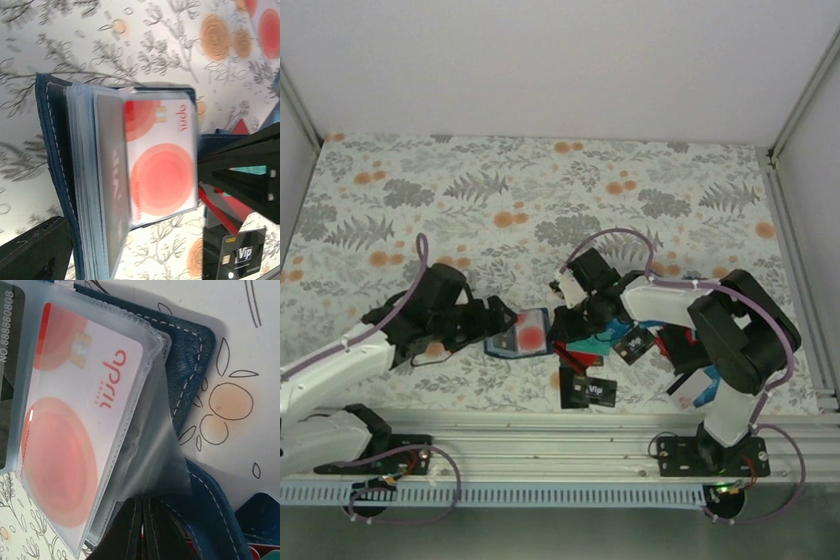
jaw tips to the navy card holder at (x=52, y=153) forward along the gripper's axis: 1.1 cm
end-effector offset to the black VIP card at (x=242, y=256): right 7.2 cm / down 16.7 cm / forward 12.9 cm
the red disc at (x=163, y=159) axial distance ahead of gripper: 8.8 cm
